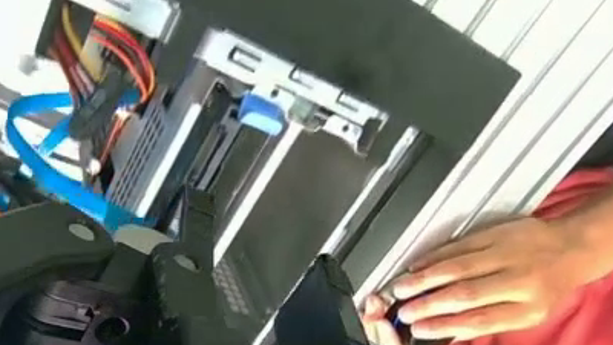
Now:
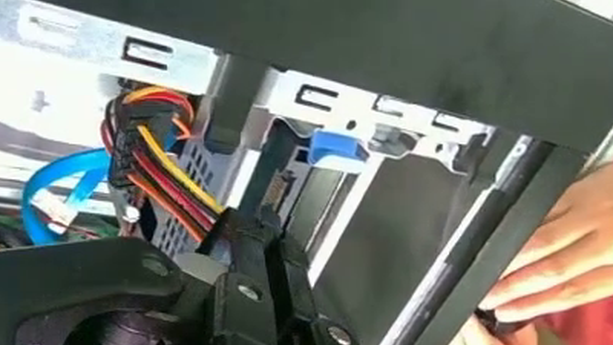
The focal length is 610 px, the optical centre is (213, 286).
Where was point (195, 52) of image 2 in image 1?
[153, 1]
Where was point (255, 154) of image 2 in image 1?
[197, 107]
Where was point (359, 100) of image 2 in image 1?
[278, 68]
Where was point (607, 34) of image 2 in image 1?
[474, 53]
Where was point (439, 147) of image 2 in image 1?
[345, 128]
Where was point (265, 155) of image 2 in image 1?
[206, 110]
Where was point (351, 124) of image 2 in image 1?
[274, 93]
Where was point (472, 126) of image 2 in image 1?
[368, 110]
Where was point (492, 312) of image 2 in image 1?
[408, 326]
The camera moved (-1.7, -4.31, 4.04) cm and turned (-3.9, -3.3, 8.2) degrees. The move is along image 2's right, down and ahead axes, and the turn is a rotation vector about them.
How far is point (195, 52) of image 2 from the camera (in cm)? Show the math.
Match in image 1: (153, 1)
Lens distortion: small
With the camera's turn undone = (153, 1) rotated by (3.9, 3.3, -8.2) degrees = (143, -40)
Shift in y = -40 − 52 = -92 px
Pixels from centre = -40 − 286 = -326 px
Depth = (focal length × move down − pixels from centre × move ahead) / shift = (610 × (-4.31) − (-326) × 4.04) / (-92) = (-2629.1 − (-1317.04)) / (-92) = -1312.06 / (-92) = 14.3 cm
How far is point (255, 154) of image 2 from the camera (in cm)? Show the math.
Match in image 1: (197, 107)
Lens distortion: small
With the camera's turn undone = (197, 107) rotated by (3.9, 3.3, -8.2) degrees = (203, 63)
Shift in y = 63 − 154 = -91 px
Pixels from centre = 63 − 286 = -223 px
Depth = (focal length × move down − pixels from centre × move ahead) / shift = (610 × (-4.31) − (-223) × 4.04) / (-91) = (-2629.1 − (-900.92)) / (-91) = -1728.18 / (-91) = 19.0 cm
